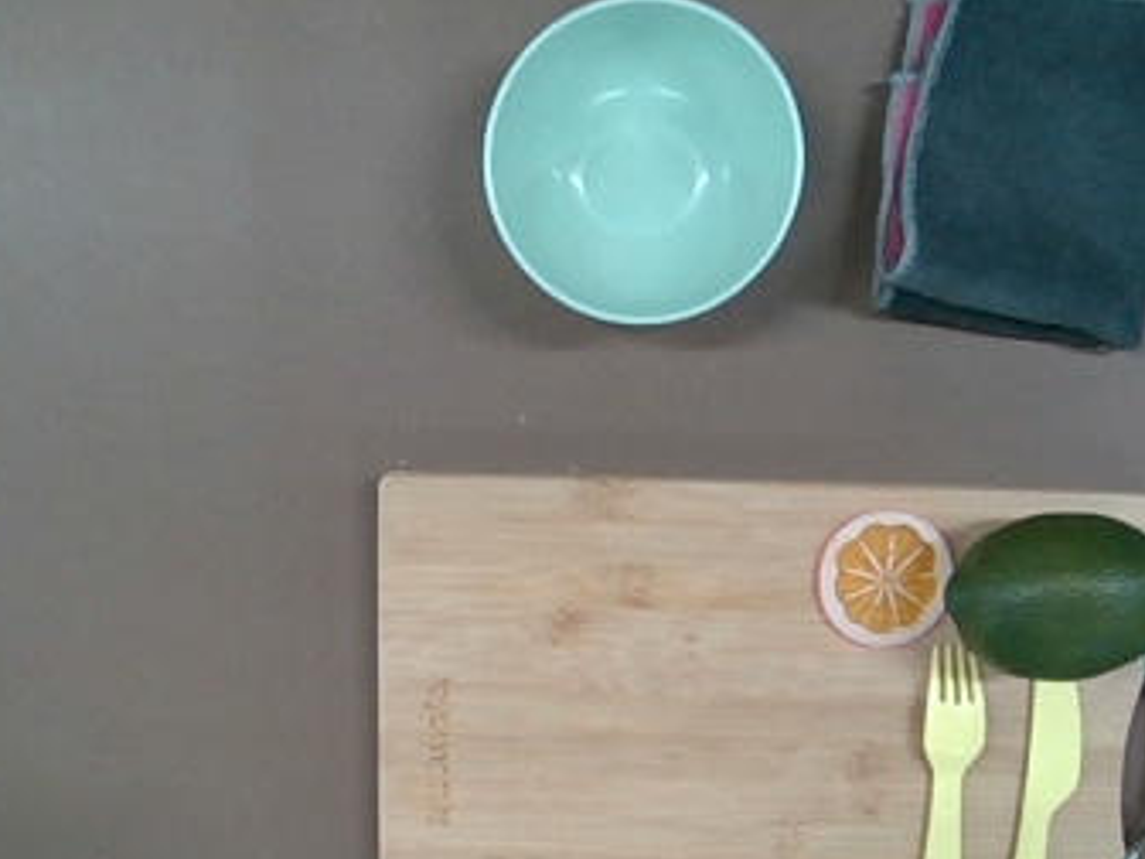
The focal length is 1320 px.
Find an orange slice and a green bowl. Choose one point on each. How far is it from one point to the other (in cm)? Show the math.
Orange slice: pixel (880, 567), depth ≈ 55.3 cm
Green bowl: pixel (645, 127), depth ≈ 53.0 cm
Offset in the image plane ≈ 20.3 cm
Depth offset = 55.3 - 53.0 = 2.3 cm
Straight-line distance = √(offset in the image plane² + depth offset²) = √(20.3² + 2.3²) = 20.4 cm
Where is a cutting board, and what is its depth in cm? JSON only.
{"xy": [655, 789], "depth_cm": 57.8}
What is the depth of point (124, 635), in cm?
58.7
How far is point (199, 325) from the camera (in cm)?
56.2
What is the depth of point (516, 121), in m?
0.507
